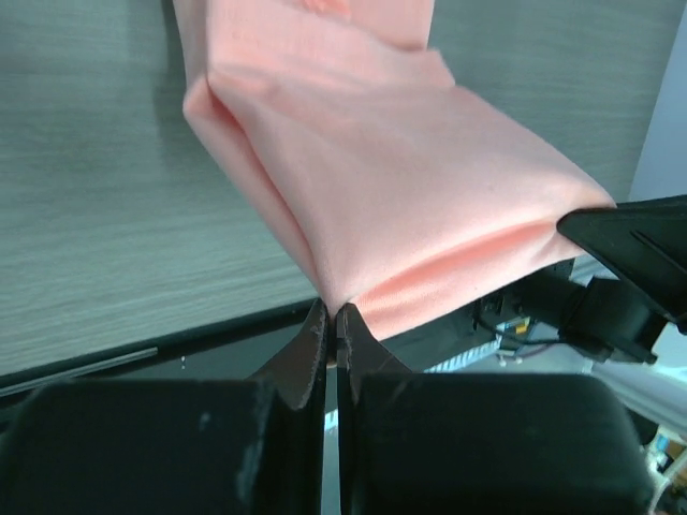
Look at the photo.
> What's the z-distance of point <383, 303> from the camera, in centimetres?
The depth is 16.0 centimetres.
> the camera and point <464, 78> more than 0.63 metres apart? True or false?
False.
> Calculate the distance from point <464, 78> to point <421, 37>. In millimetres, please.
Close to 69 millimetres.
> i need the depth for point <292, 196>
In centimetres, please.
I'd estimate 16.0 centimetres.
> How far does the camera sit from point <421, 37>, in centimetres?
The depth is 31.7 centimetres.
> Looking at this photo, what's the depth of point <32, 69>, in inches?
8.0 inches.
